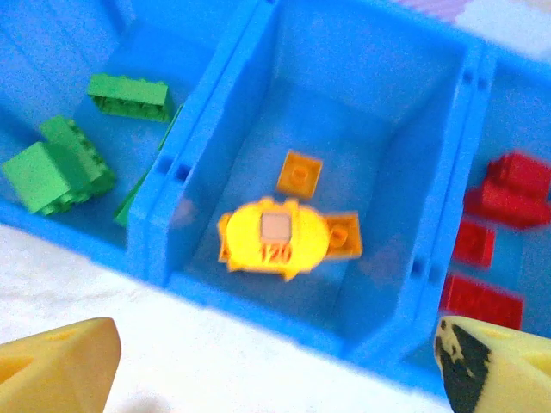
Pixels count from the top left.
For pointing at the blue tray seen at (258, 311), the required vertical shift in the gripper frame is down.
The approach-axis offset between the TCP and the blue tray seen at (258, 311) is 10.3 cm.
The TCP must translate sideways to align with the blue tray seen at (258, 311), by 1.0 cm left.
